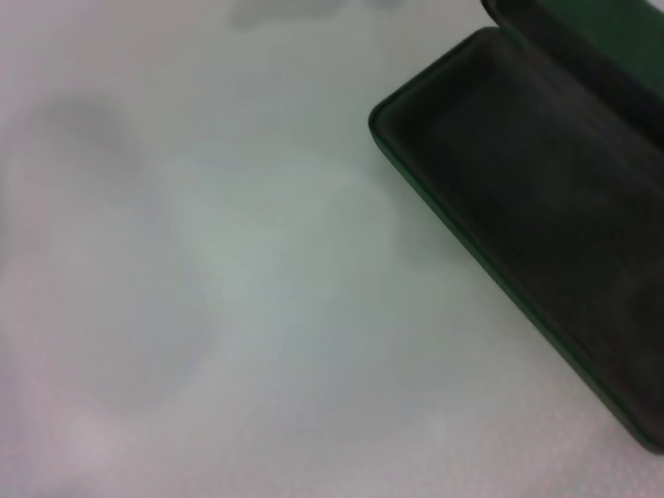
point (512, 398) camera distance - 221mm.
point (508, 457) compared to point (237, 313), nearer - Point (508, 457).
which nearer point (329, 276) vs point (114, 20) - Point (329, 276).
